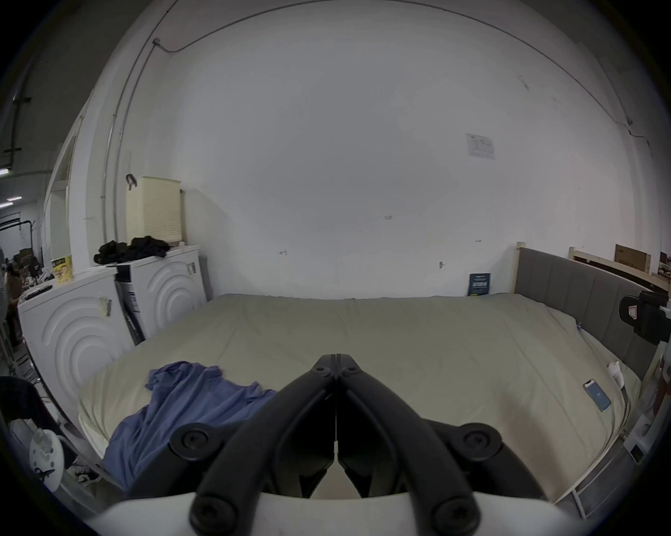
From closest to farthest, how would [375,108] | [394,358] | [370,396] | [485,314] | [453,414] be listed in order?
[370,396] < [453,414] < [394,358] < [485,314] < [375,108]

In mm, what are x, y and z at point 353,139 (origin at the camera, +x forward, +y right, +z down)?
(1062, 109, -767)

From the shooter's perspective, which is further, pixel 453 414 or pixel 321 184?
pixel 321 184

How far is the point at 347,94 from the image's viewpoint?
98.5 cm

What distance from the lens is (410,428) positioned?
1.91 inches

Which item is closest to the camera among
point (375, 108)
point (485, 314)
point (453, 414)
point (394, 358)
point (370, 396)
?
point (370, 396)

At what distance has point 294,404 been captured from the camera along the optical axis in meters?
0.064

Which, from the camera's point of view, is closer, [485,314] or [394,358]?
[394,358]

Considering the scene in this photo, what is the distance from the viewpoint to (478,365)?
19.77 inches

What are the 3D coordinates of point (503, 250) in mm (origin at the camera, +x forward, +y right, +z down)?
(1092, 1152, -121)

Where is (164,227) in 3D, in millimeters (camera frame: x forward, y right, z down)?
(1040, -1152, -273)

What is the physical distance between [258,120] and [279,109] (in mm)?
162

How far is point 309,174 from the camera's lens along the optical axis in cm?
113.6

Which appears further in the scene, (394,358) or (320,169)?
(320,169)

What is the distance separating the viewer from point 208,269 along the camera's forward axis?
52.88 inches

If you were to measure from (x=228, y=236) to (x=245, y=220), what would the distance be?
17.8 centimetres

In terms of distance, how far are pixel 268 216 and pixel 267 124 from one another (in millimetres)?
633

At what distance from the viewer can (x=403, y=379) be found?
1.672 ft

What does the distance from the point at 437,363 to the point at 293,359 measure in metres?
0.467

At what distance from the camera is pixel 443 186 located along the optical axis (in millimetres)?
1065

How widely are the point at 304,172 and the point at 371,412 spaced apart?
1261mm

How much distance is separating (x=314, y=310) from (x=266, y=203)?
2.396 feet

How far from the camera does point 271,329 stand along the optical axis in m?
0.809
